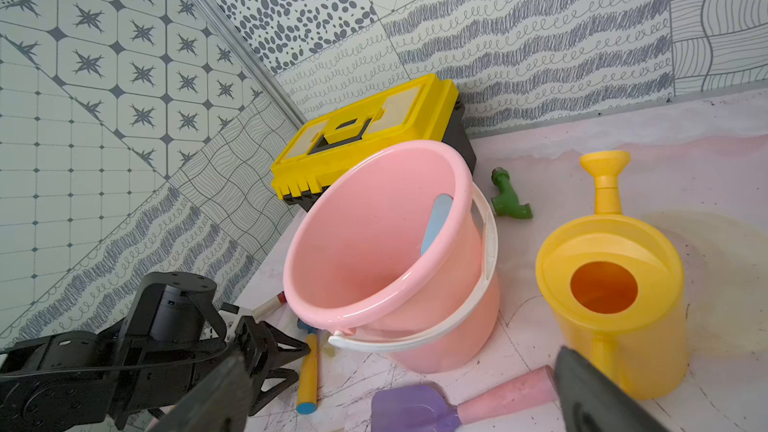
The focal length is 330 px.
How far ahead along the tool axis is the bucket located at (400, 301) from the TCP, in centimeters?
About 12.2 centimeters along the axis.

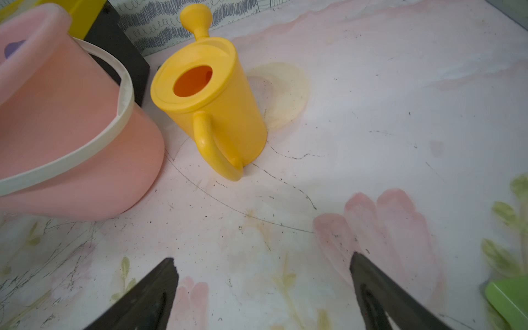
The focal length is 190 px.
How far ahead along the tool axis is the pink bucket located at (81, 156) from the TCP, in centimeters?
About 9.0 centimeters along the axis.

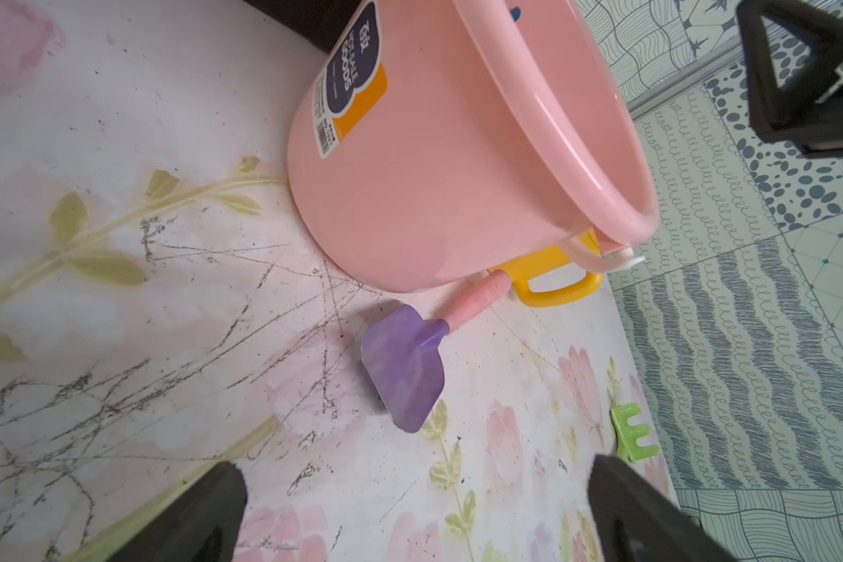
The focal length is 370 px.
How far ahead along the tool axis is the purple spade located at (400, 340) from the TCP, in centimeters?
About 16.5 centimeters along the axis.

